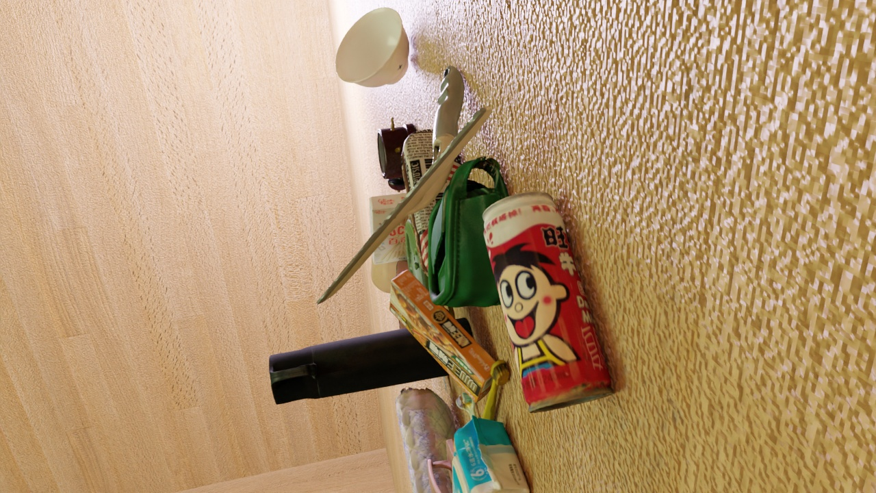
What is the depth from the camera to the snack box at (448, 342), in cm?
70.2
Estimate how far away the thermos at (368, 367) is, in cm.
75.4
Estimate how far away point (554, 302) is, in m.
0.374
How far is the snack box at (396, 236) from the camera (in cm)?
97.1
